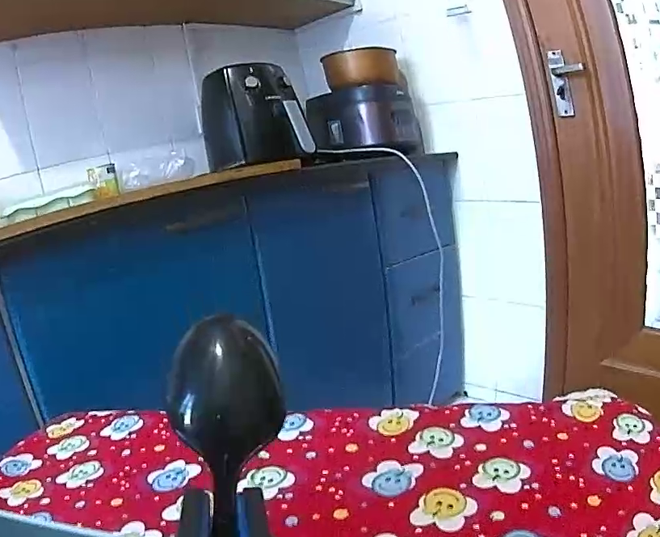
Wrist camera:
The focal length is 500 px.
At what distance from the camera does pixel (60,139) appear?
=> 110.3 cm
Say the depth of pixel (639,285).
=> 115.1 cm
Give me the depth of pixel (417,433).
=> 35.1 cm
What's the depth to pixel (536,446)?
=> 31.7 cm
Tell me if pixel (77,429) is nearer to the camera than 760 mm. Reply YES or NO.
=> YES
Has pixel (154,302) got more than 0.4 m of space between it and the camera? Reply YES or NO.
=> YES
